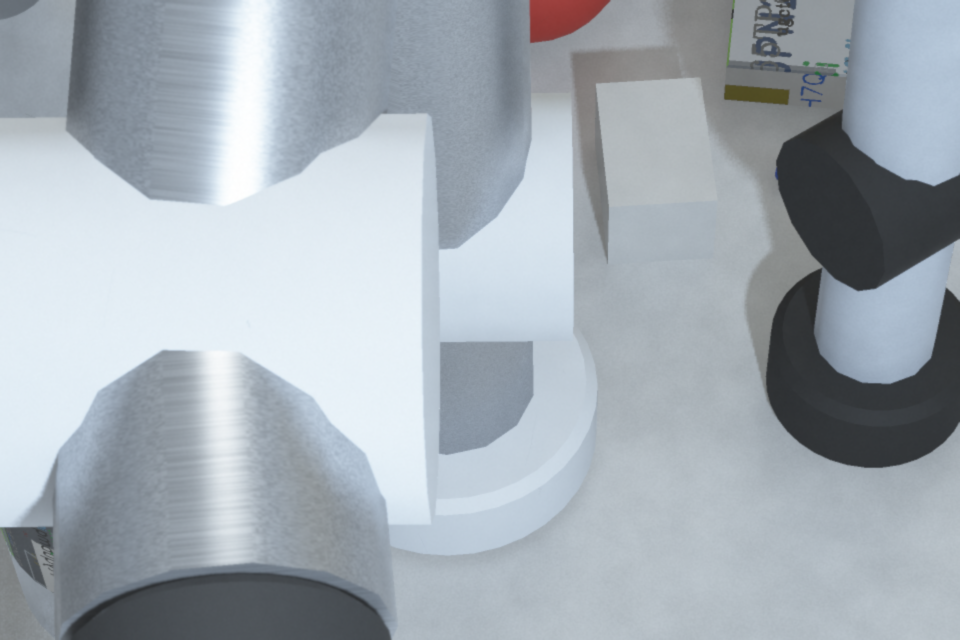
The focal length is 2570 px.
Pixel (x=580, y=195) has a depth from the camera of 100 cm.
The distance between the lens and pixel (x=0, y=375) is 47 cm.
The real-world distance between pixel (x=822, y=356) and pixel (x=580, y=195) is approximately 14 cm.
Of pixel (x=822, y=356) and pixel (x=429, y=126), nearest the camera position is pixel (x=429, y=126).
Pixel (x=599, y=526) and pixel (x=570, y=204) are 16 cm apart.
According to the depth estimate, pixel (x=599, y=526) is 91 cm from the camera.
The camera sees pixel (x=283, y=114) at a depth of 47 cm.
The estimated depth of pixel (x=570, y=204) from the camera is 79 cm.
